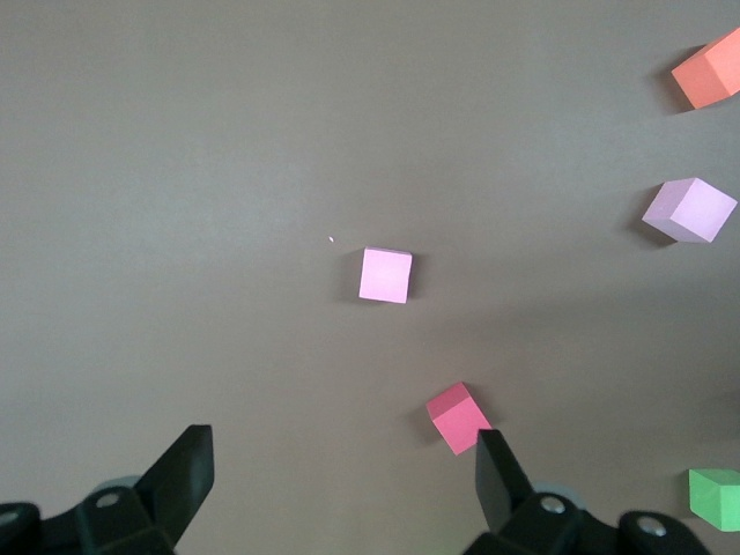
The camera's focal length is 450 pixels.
Question: is the purple block at (386, 268) left of the jaws
Answer: no

Question: Check the wrist cam and decide if the hand goes up or down to aim at the purple block at (386, 268).
Answer: up

Question: How far forward, along the gripper's axis, is the purple block at (386, 268) from the tips of the jaws? Round it.
Answer: 0.41 m

